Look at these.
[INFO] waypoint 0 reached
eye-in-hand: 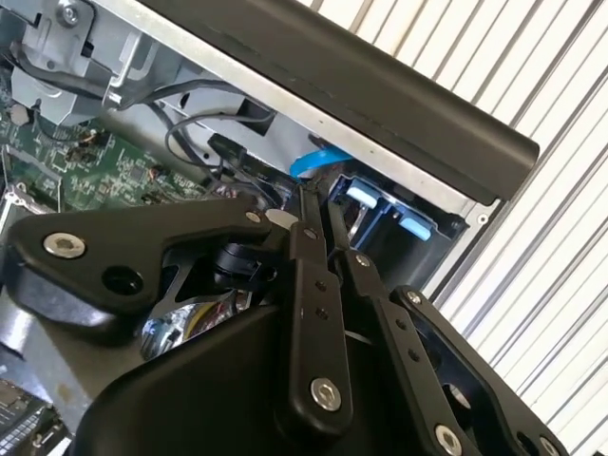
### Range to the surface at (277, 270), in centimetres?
11.2 cm

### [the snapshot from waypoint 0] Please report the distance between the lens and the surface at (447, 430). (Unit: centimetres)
6.8 cm

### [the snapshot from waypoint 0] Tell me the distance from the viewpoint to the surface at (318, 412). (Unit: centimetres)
6.1 cm

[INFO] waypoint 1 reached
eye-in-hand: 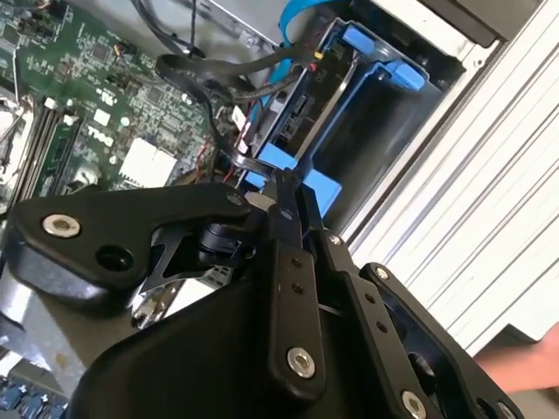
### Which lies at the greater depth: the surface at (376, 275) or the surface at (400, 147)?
the surface at (400, 147)

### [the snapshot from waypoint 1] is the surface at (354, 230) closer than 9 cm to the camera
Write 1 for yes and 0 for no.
0

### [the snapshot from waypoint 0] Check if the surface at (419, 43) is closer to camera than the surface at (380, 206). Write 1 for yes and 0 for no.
0

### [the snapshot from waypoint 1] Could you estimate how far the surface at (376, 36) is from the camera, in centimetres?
17.6 cm

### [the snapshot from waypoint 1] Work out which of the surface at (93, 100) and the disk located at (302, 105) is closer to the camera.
the disk located at (302, 105)

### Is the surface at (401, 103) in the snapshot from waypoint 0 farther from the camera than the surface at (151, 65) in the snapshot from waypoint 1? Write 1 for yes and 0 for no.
0

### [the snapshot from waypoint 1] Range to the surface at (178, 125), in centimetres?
33.1 cm

